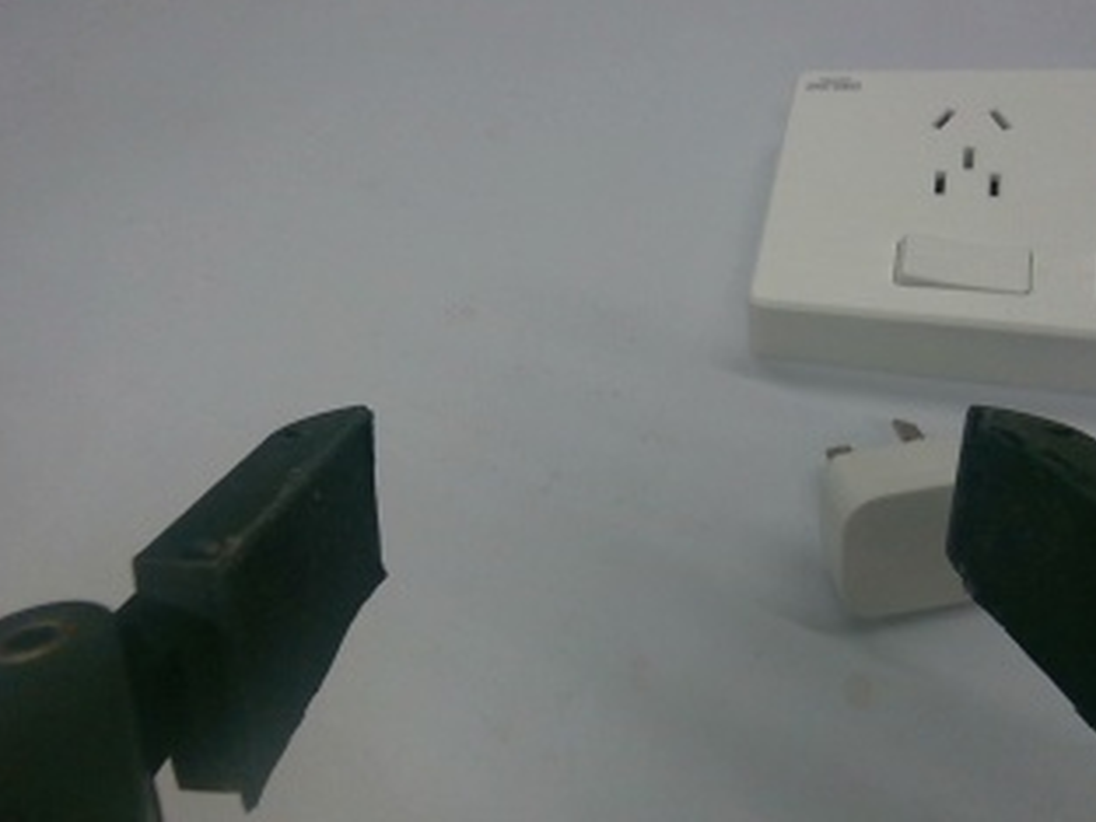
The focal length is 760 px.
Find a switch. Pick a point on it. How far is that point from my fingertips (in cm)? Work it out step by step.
Where the fingertips would meet: pixel (654, 445), depth ≈ 11.2 cm
Switch: pixel (936, 264), depth ≈ 18.1 cm
Ahead = object depth - fingertip depth = 18.1 - 11.2 = 6.9 cm
Right of the fingertips ≈ 7.3 cm
Down from the fingertips ≈ -3.9 cm
Distance = sqrt(ahead^2 + right^2 + down^2) = sqrt(6.9^2 + 7.3^2 + (-3.9)^2) = 10.8 cm
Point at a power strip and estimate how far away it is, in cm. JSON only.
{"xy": [1045, 229], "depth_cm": 18.1}
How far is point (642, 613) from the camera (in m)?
0.180
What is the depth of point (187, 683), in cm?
6.5
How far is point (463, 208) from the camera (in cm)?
26.3
